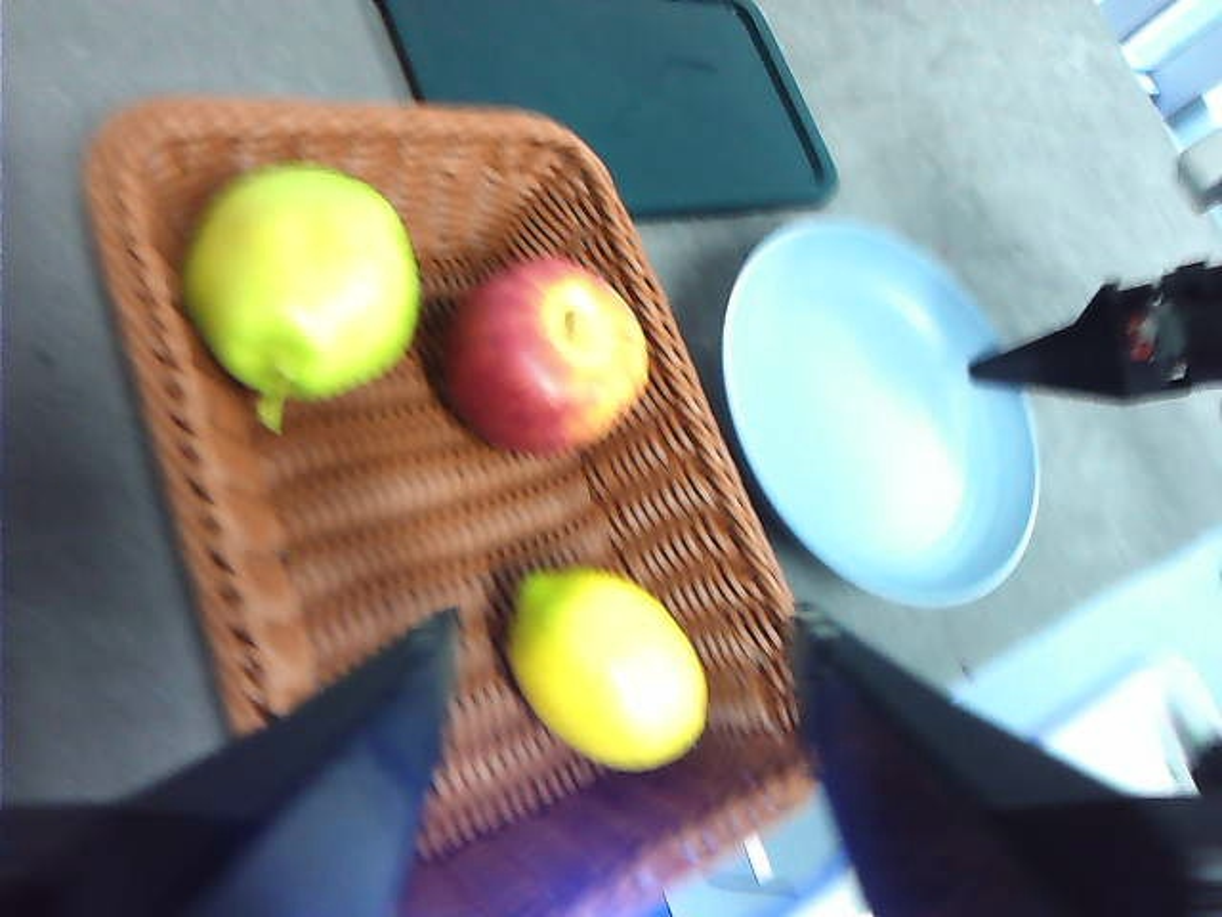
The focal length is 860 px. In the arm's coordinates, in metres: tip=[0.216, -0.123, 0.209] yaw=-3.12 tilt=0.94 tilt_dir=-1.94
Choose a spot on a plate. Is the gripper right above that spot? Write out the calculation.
Plate: pixel (881, 411)
Spot straight below the gripper: (344, 790)
Offset right in the picture ≈ 0.271 m
Offset up in the picture ≈ 0.219 m
Picture right, in the arm's axes = (cos(yaw), sin(yaw)) = (cos(-3.12), sin(-3.12)) = (-1.000, -0.022)
Picture up, in the arm's axes = (-sin(yaw), cos(yaw)) = (0.022, -1.000)
Move = offset right * picture right + offset up * picture up = 0.271 * (-1.000, -0.022) + 0.219 * (0.022, -1.000) = (-0.266, -0.225) m
Target = tip + move = (0.216, -0.123) + (-0.266, -0.225) = (-0.050, -0.348) m
Distance to move = sqrt((-0.266)^2 + (-0.225)^2) = 0.348 m
Lined up (within 0.02 m)? 0.348 >= 0.02, so no
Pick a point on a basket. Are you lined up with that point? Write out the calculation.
Basket: pixel (344, 556)
Spot straight below the gripper: (344, 790)
Offset right in the picture ≈ -0.014 m
Offset up in the picture ≈ 0.076 m
Picture right, in the arm's axes = (cos(yaw), sin(yaw)) = (cos(-3.12), sin(-3.12)) = (-1.000, -0.022)
Picture up, in the arm's axes = (-sin(yaw), cos(yaw)) = (0.022, -1.000)
Move = offset right * picture right + offset up * picture up = -0.014 * (-1.000, -0.022) + 0.076 * (0.022, -1.000) = (0.016, -0.076) m
Target = tip + move = (0.216, -0.123) + (0.016, -0.076) = (0.232, -0.199) m
Distance to move = sqrt(0.016^2 + (-0.076)^2) = 0.078 m
Lined up (within 0.02 m)? 0.078 >= 0.02, so no
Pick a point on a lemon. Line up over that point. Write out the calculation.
Lemon: pixel (606, 669)
Spot straight below the gripper: (344, 790)
Offset right in the picture ≈ 0.066 m
Offset up in the picture ≈ 0.033 m
Picture right, in the arm's axes = (cos(yaw), sin(yaw)) = (cos(-3.12), sin(-3.12)) = (-1.000, -0.022)
Picture up, in the arm's axes = (-sin(yaw), cos(yaw)) = (0.022, -1.000)
Move = offset right * picture right + offset up * picture up = 0.066 * (-1.000, -0.022) + 0.033 * (0.022, -1.000) = (-0.065, -0.034) m
Target = tip + move = (0.216, -0.123) + (-0.065, -0.034) = (0.151, -0.157) m
Distance to move = sqrt((-0.065)^2 + (-0.034)^2) = 0.073 m
Lined up already (within 0.02 m)? 0.073 >= 0.02, so no
